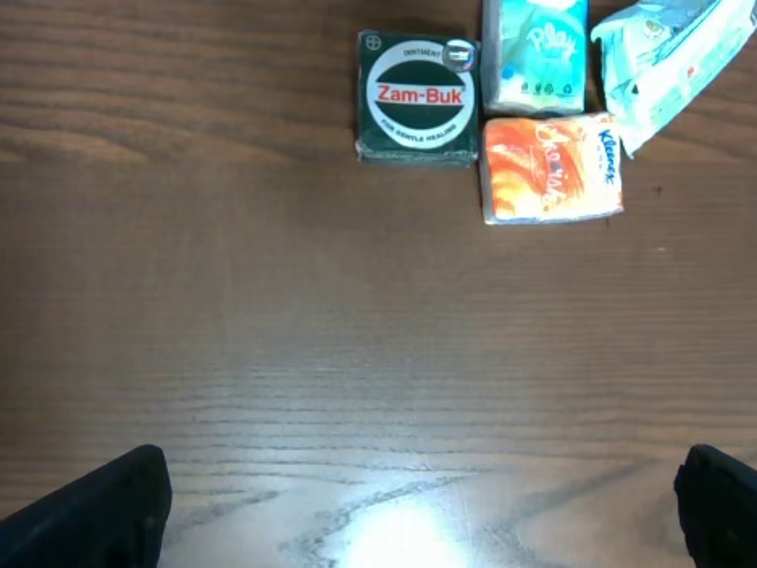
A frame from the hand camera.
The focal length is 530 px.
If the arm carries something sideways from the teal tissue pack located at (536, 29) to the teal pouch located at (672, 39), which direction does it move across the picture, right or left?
Right.
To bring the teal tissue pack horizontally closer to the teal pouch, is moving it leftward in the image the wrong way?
Yes.
